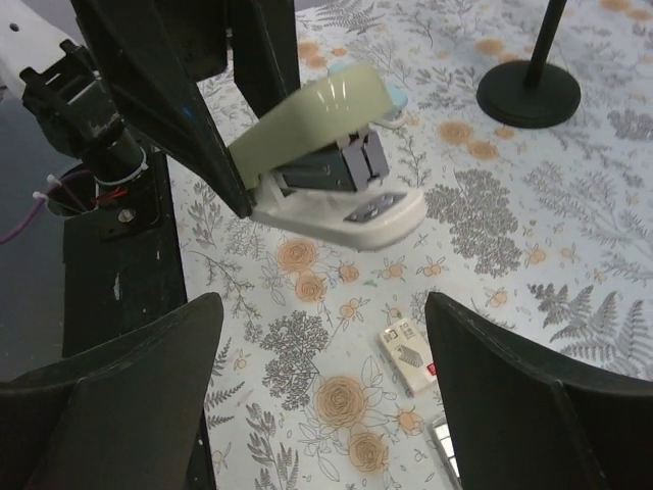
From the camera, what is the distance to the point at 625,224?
37.2cm

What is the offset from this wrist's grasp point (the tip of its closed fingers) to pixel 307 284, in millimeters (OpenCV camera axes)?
(-17, 14, 229)

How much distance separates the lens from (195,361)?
120 mm

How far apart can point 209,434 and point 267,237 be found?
0.19 metres

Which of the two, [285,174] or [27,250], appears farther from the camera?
[27,250]

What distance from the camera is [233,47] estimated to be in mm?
188

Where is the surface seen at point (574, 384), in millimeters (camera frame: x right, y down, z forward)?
(41, 22, 66)

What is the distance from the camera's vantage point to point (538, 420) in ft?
0.23

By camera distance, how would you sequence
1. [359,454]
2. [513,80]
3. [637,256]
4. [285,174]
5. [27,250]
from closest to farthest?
[285,174]
[359,454]
[637,256]
[27,250]
[513,80]

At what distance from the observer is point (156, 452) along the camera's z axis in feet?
0.31

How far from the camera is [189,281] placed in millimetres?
396

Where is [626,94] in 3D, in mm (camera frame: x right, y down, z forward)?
(352, -182, 465)

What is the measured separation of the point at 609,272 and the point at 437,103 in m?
0.27

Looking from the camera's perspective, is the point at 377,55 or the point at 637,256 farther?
the point at 377,55

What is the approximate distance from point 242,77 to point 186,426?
0.519ft

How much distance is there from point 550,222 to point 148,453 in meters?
0.40

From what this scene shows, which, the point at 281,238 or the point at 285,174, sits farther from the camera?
the point at 281,238

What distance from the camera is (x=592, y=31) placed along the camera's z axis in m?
0.54

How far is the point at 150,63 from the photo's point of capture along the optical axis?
5.50 inches

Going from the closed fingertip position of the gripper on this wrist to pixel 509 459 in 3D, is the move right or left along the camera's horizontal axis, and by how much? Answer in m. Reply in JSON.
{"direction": "right", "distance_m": 0.039}

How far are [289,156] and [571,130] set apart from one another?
44.3cm

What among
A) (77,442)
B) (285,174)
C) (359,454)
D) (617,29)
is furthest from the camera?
(617,29)

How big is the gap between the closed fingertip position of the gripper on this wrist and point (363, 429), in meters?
0.20

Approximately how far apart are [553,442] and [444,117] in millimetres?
467

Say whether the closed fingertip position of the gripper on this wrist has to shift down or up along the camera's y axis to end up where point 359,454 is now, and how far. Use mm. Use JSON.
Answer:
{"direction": "down", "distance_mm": 133}

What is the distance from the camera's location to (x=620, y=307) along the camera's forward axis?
0.33 m

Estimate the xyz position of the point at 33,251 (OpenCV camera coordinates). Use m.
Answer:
(-0.330, 0.002, 0.446)
